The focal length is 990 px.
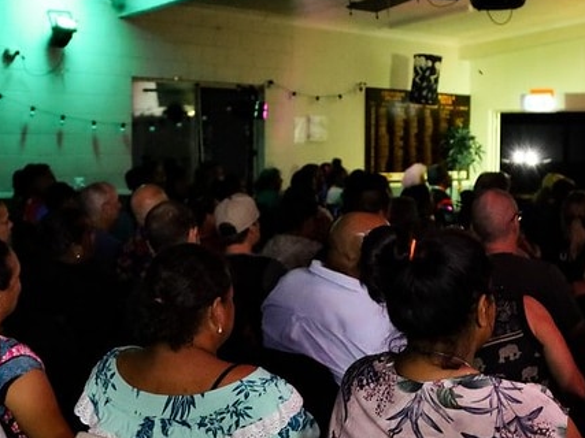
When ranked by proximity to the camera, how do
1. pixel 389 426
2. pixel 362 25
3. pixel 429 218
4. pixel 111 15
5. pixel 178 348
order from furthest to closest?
pixel 362 25 > pixel 111 15 > pixel 429 218 > pixel 178 348 > pixel 389 426

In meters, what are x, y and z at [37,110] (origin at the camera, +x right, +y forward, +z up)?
(-2.29, 8.89, 0.98)

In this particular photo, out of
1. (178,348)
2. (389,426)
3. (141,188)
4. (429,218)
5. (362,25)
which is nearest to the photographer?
(389,426)

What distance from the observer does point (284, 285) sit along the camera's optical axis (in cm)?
335

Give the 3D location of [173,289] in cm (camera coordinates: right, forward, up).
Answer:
(-27, 221, -16)

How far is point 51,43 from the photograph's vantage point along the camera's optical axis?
8903 mm

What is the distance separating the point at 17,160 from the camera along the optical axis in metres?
8.77

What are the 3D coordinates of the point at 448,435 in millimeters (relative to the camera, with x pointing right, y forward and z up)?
(278, 1755, -386)

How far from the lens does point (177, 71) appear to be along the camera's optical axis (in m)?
9.93

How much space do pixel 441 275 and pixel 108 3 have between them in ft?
26.3

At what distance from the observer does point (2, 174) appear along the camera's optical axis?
8.70 metres

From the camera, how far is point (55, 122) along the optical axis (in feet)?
29.6

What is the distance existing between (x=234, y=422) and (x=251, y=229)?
7.86ft

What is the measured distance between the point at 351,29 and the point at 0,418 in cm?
979

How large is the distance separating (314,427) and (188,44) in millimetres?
8233

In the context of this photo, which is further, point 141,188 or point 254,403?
point 141,188

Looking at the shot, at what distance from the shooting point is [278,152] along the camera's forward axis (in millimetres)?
10950

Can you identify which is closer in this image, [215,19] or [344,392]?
[344,392]

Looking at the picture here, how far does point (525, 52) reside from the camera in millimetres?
13623

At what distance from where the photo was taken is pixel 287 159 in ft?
36.3

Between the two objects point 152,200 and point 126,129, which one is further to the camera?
point 126,129

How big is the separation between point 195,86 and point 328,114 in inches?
79.6

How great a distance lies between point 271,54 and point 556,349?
8324mm
